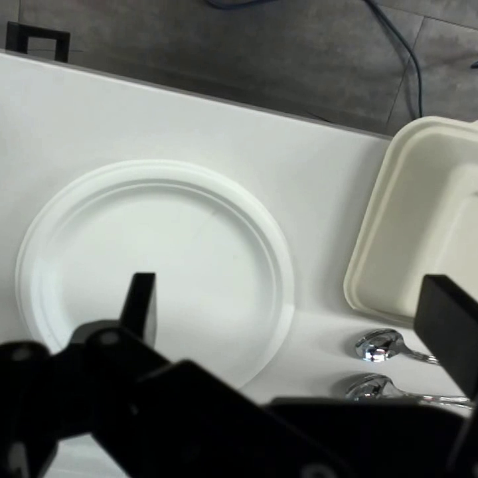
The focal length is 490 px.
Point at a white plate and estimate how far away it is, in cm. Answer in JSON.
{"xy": [151, 216], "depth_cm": 37.8}
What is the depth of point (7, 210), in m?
0.379
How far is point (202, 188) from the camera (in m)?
0.362
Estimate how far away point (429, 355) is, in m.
0.432
